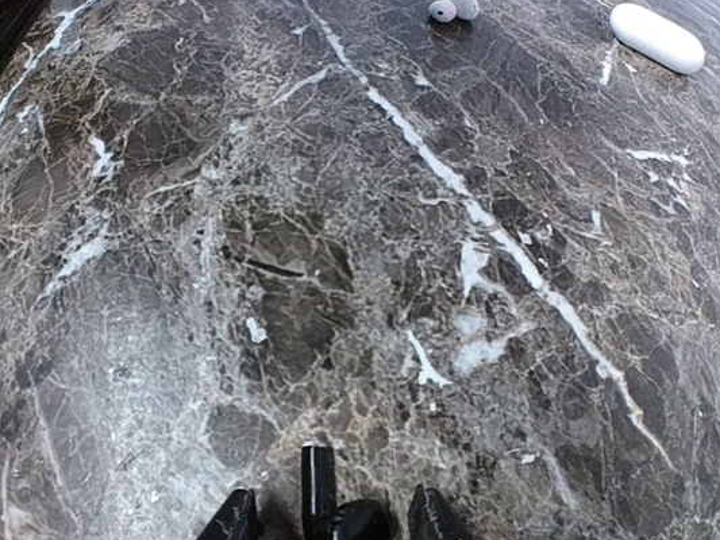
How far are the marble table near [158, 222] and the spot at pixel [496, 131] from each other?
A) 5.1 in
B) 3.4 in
A
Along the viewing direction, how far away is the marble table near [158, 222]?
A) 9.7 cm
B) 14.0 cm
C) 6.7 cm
B
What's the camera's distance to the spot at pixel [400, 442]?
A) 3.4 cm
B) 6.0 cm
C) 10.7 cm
C
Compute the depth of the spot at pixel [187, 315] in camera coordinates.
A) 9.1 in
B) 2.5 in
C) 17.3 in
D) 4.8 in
D
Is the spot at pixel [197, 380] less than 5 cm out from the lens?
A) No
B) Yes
A
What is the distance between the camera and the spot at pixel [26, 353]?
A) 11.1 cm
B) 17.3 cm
A
